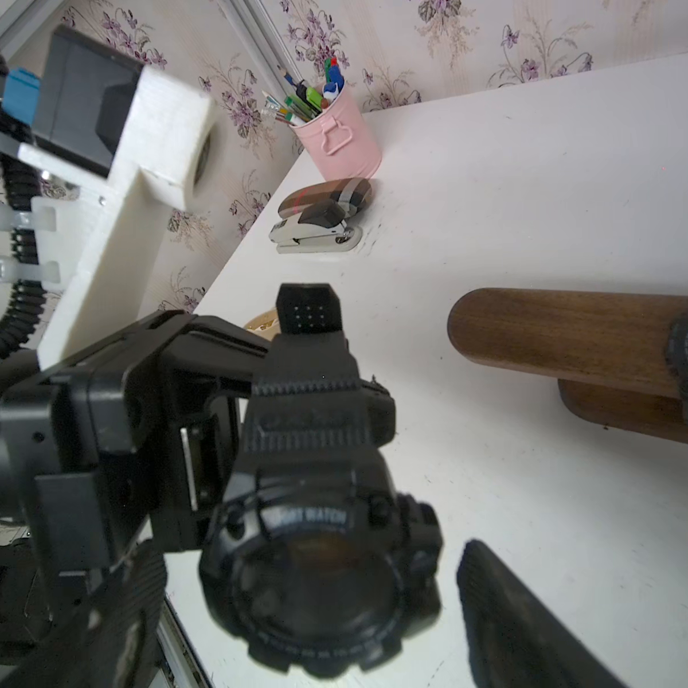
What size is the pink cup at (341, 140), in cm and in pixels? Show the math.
Physical size ≈ 10.5 cm
Opposite edges: (323, 111), (365, 177)
Apparent size = sqrt((365 - 323)^2 + (177 - 111)^2) = 78 px
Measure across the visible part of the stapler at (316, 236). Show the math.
Physical size ≈ 6.0 cm
Opposite edges: (303, 210), (324, 251)
Apparent size = sqrt((324 - 303)^2 + (251 - 210)^2) = 46 px
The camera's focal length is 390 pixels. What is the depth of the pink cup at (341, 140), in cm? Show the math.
Distance from the camera = focal length * physical size / apparent size = 390 * 10.5 / 78 = 52.5 cm
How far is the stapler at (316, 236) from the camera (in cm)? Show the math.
Distance from the camera = focal length * physical size / apparent size = 390 * 6.0 / 46 = 50.9 cm
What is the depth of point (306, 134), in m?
0.527
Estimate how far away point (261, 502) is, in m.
0.075
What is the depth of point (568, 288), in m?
0.330
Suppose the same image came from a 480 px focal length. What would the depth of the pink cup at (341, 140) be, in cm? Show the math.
Distance from the camera = focal length * physical size / apparent size = 480 * 10.5 / 78 = 64.6 cm
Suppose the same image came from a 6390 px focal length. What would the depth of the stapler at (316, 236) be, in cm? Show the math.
Distance from the camera = focal length * physical size / apparent size = 6390 * 6.0 / 46 = 833.5 cm
